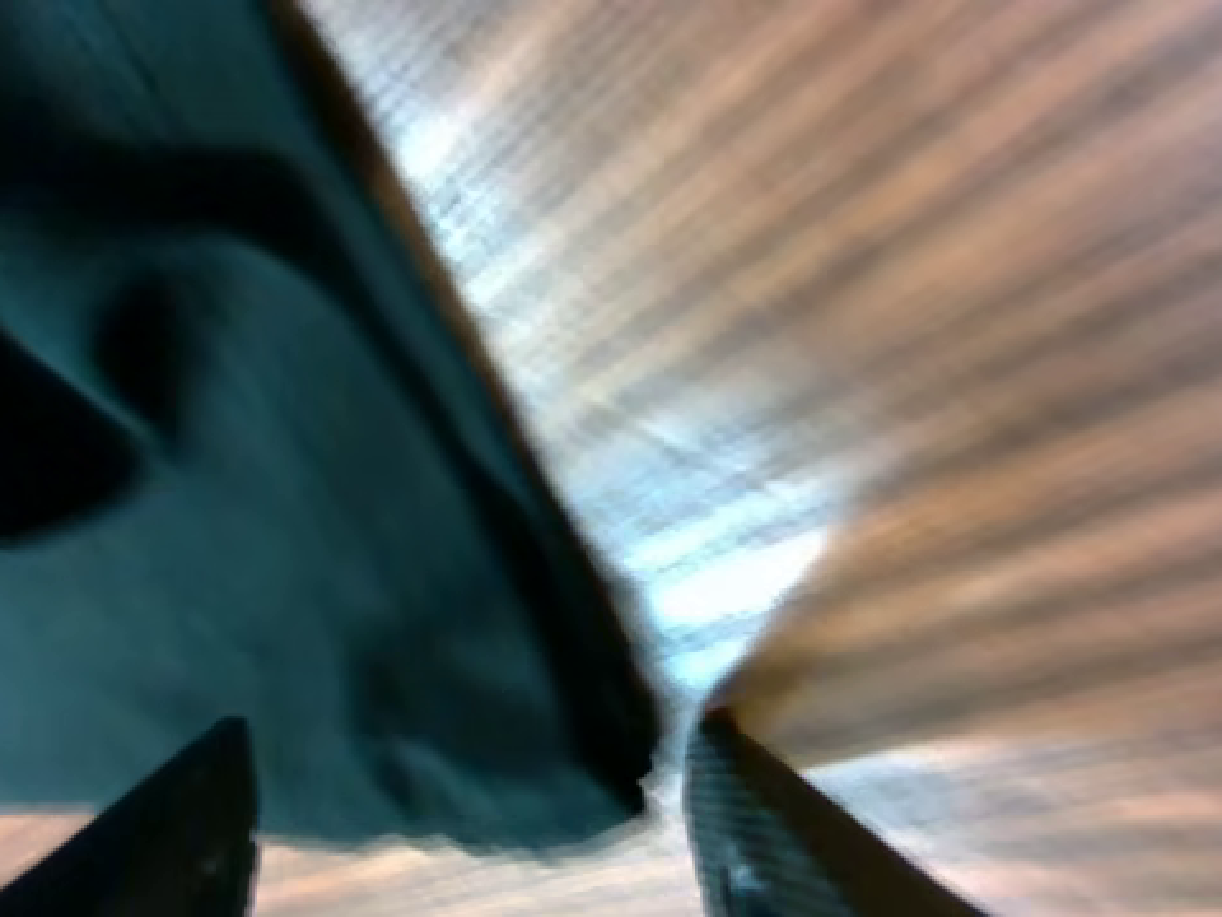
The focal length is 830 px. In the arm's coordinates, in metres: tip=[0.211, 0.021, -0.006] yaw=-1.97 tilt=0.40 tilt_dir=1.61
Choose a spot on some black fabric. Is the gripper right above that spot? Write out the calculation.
Black fabric: at (120, 497)
Spot straight below the gripper: (505, 730)
Error right in the picture ≈ -0.051 m
Error up in the picture ≈ 0.020 m
Picture right, in the arm's axes = (cos(yaw), sin(yaw)) = (cos(-1.97), sin(-1.97)) = (-0.389, -0.921)
Picture up, in the arm's axes = (-sin(yaw), cos(yaw)) = (0.921, -0.389)
Move = error right × picture right + error up × picture up = -0.051 × (-0.389, -0.921) + 0.020 × (0.921, -0.389) = (0.038, 0.039) m
Target = tip + move = (0.211, 0.021) + (0.038, 0.039) = (0.249, 0.060) m
Distance to move = √(0.038² + 0.039²) = 0.054 m
Lined up (within 0.02 m)? 0.054 ≥ 0.02, so no
